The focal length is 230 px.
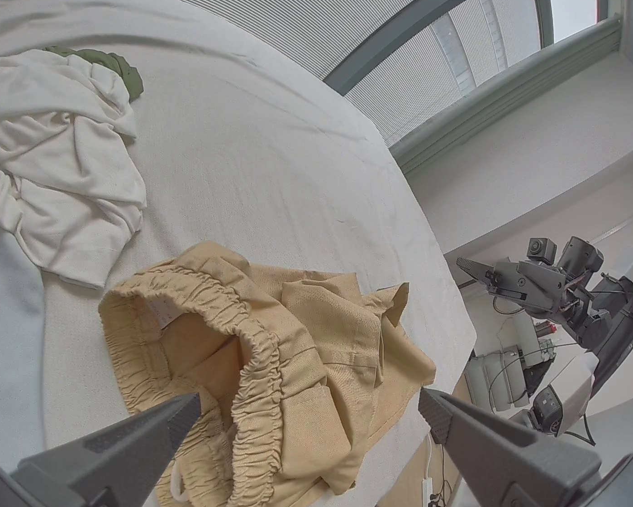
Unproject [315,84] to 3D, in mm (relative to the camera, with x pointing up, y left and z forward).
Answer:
(722, -1, 892)

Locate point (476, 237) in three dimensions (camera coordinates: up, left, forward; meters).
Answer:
(0.155, -1.299, 1.700)

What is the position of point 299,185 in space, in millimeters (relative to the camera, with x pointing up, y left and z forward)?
(119, 29, 406)

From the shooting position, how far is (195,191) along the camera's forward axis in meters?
0.25

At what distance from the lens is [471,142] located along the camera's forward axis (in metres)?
1.68

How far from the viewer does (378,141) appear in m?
1.19

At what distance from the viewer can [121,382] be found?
117mm

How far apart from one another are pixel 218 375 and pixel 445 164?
87.24 inches

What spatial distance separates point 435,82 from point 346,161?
1.29 metres

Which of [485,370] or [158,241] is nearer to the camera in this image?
[158,241]

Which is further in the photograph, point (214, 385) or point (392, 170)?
point (392, 170)

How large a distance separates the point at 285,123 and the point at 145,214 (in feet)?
1.29

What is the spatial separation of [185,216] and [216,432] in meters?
0.20

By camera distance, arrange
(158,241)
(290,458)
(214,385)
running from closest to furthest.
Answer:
(290,458) < (214,385) < (158,241)

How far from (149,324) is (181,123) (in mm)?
271

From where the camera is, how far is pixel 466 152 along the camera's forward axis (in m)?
1.71

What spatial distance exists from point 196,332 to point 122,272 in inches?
3.26

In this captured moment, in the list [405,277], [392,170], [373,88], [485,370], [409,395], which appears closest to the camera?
[409,395]

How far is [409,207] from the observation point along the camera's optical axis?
963 millimetres

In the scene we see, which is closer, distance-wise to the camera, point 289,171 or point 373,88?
point 289,171

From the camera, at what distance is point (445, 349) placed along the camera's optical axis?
581 mm

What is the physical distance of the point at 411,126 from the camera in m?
1.59

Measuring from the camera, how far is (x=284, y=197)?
0.36 metres
